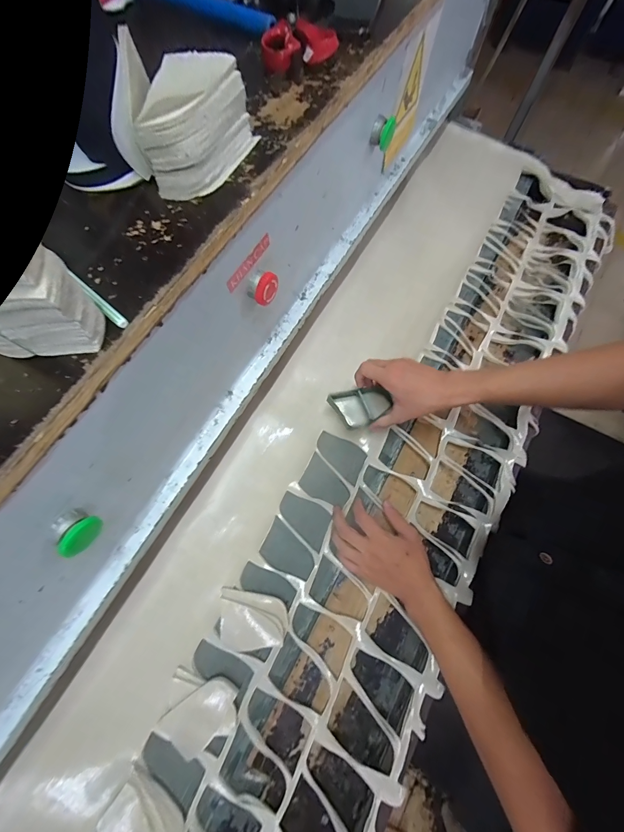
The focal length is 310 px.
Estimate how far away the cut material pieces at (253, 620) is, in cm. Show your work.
Edge pixels: (218, 623), (288, 623)
True size ≈ 9.9 cm
Apparent size = 288 − 218 = 70 px
Depth = focal length × true size / apparent size = 310 × 9.9 / 70 = 43.8 cm
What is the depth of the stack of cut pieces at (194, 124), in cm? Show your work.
Edge pixels: (118, 26), (213, 192)
True size ≈ 17.4 cm
Apparent size = √((213 − 118)² + (192 − 26)²) = 191 px
Depth = focal length × true size / apparent size = 310 × 17.4 / 191 = 28.2 cm
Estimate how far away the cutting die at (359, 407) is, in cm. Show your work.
Edge pixels: (334, 411), (391, 399)
True size ≈ 9.6 cm
Apparent size = √((391 − 334)² + (411 − 399)²) = 58 px
Depth = focal length × true size / apparent size = 310 × 9.6 / 58 = 51.3 cm
